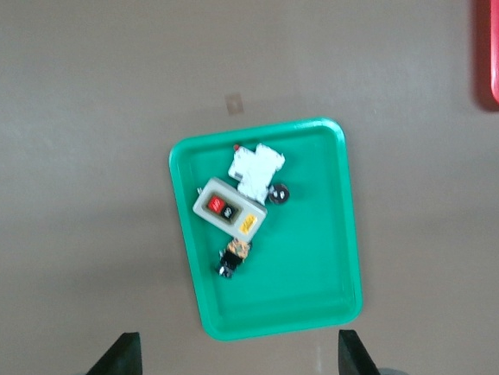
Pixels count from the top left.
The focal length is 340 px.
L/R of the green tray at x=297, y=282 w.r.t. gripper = right
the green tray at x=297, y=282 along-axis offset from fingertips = 391 millimeters
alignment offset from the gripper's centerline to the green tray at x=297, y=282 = right 68 millimeters, down 93 millimeters
